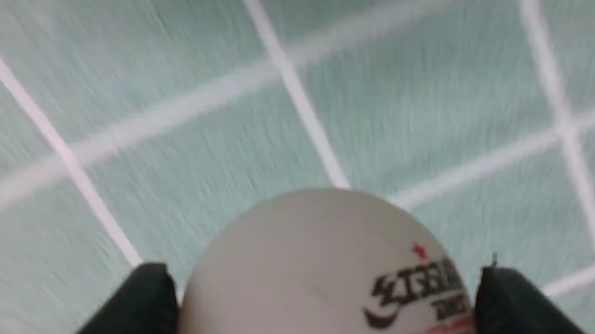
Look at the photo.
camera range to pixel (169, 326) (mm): 106
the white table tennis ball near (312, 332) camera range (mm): 96
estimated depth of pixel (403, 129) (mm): 169
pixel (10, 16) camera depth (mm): 149
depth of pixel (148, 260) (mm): 180
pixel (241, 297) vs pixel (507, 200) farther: pixel (507, 200)
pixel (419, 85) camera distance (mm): 164
